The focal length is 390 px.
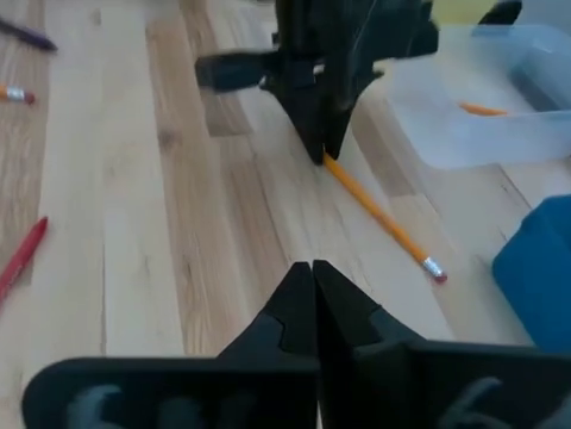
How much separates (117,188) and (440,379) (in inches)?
11.16

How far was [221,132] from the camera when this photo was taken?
1.102ft

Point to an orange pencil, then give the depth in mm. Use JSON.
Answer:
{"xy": [381, 221], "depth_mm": 310}

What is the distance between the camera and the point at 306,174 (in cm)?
32.5

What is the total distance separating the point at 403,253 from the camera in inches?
11.69

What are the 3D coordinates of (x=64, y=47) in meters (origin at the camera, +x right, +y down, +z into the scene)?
(-0.218, -0.165, 0.366)

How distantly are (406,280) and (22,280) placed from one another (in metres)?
0.258

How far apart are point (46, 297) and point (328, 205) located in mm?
208

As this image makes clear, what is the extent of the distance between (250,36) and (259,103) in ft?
0.370

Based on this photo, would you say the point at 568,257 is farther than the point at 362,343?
Yes

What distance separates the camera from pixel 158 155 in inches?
12.13

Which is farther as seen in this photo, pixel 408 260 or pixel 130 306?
pixel 408 260

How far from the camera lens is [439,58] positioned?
42.7 centimetres

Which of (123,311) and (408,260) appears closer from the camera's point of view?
(123,311)

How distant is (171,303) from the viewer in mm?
241

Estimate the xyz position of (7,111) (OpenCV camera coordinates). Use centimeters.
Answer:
(-23.2, -8.6, 30.6)

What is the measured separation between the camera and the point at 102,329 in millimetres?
224

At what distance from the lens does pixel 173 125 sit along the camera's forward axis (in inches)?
13.01
